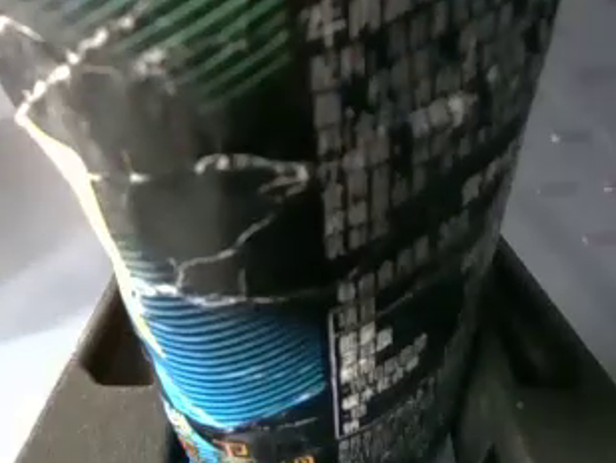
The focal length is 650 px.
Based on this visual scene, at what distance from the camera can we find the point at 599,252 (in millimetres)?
233

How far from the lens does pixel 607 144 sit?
0.219m

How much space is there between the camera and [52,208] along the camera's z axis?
0.298 m

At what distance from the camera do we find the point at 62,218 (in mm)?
293

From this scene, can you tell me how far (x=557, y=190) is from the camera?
0.809 ft

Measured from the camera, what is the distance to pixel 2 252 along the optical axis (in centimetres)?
28.1

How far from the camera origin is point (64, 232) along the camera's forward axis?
0.287m

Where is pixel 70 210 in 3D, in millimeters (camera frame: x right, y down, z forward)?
(-111, -10, 297)

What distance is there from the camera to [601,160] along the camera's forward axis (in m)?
0.224

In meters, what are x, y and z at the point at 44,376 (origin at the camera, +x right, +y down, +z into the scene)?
(-0.098, 0.054, 0.238)

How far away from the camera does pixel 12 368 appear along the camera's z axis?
9.49 inches
